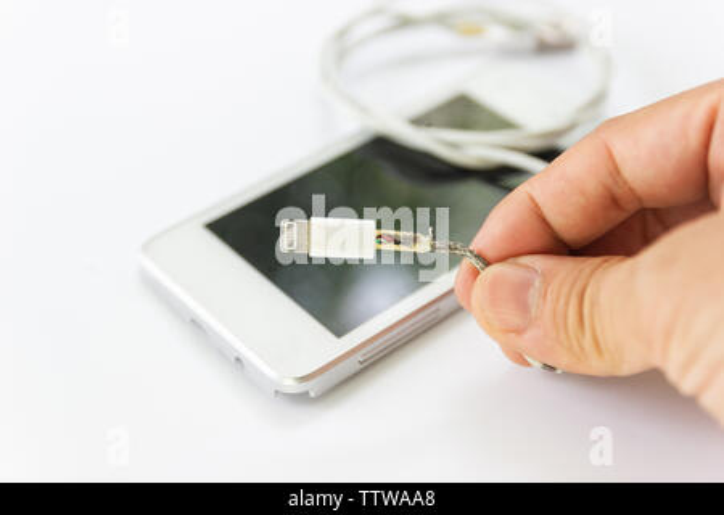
Point (131, 86) is it farther from camera than the white smartphone? Yes.
Based on this photo, what's the distance between the phone screen @ (369, 190) and the white smartphone @ (329, 296) in millimetres? Tell me briefly. Straight line: 40 millimeters.
What's the distance to the phone screen from the camera position in millimetres? Tell me briefly. About 348 millimeters from the camera.
how far away is point (92, 185) from the camera in this shot
(in millimetres) Tell me briefly. About 360 millimeters from the camera.
